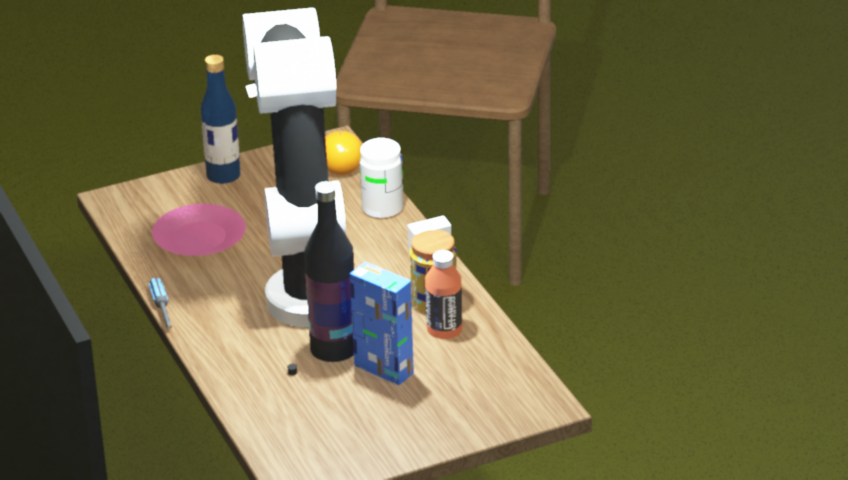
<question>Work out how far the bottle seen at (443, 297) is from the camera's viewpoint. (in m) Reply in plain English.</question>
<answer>I'd estimate 4.0 metres.</answer>
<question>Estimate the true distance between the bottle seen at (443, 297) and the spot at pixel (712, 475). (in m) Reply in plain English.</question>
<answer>It's about 1.3 metres.</answer>
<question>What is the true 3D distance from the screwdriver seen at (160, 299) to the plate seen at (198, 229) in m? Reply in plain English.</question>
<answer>My estimate is 0.2 metres.</answer>
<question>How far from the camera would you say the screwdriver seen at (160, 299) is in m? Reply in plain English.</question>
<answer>4.1 metres or so.</answer>
